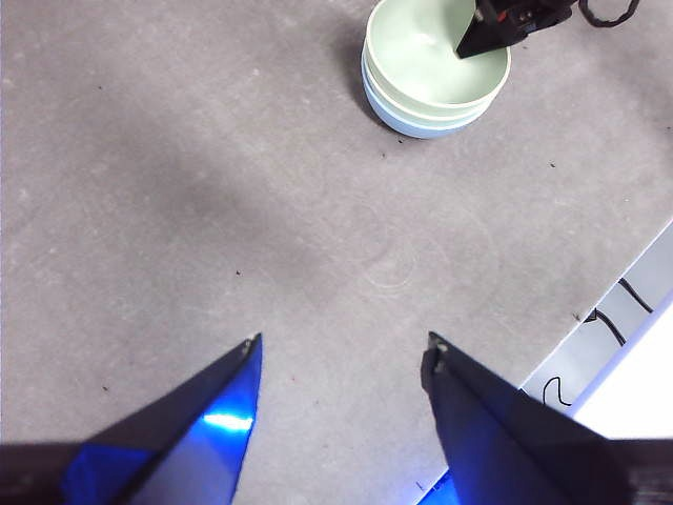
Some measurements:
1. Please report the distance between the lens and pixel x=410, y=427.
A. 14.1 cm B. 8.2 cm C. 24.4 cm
B
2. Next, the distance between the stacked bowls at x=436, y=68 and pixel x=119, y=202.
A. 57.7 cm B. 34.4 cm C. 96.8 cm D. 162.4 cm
B
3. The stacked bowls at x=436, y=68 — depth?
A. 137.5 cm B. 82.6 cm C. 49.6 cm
C
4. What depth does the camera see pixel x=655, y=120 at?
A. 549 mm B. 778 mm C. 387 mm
A
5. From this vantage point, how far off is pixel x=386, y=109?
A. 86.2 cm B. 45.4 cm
B
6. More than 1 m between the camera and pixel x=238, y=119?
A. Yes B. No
B
